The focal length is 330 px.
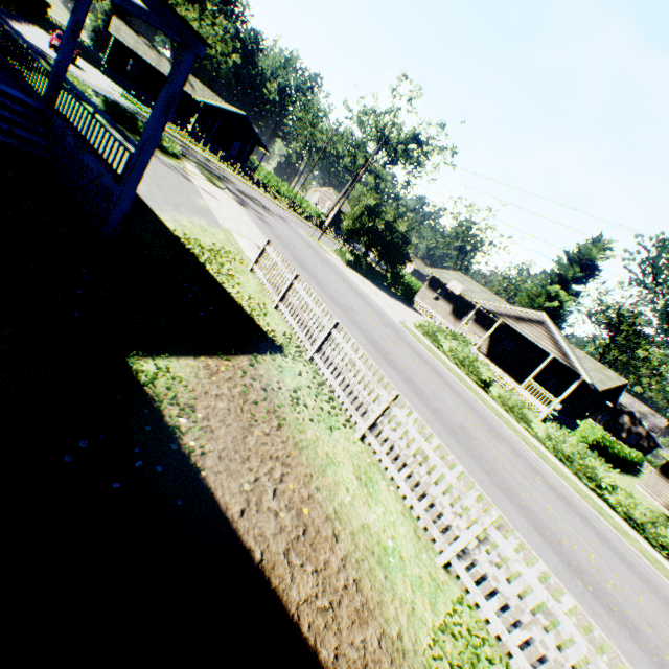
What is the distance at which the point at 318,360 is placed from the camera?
833 centimetres

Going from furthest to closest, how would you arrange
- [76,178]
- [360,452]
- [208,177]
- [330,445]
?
1. [208,177]
2. [76,178]
3. [360,452]
4. [330,445]

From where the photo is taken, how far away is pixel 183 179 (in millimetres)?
18203

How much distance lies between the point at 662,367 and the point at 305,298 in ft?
313

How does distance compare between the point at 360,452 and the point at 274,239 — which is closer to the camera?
the point at 360,452

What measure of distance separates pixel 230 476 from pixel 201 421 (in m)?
0.91

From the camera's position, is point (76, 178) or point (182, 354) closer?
point (182, 354)

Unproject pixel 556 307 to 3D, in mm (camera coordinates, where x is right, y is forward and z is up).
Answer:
(27600, 41562, 3312)

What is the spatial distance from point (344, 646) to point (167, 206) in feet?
43.7

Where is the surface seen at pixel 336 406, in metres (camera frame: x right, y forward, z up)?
(0.03, 7.36, -1.58)

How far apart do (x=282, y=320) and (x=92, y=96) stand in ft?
65.8

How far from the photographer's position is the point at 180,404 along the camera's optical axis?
461 cm

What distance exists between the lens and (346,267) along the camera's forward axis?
31516 mm

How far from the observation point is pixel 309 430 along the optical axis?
611cm

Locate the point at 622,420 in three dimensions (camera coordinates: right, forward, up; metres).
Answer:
(51.15, 59.41, -15.32)

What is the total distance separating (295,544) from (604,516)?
51.7 feet

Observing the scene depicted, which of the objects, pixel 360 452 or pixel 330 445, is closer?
pixel 330 445

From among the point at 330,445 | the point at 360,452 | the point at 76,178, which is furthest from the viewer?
the point at 76,178

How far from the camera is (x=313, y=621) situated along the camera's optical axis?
3.39 m

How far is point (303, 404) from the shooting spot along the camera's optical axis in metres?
6.65

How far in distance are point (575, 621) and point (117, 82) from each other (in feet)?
217

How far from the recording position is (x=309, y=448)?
5.65m

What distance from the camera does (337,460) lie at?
5855 mm
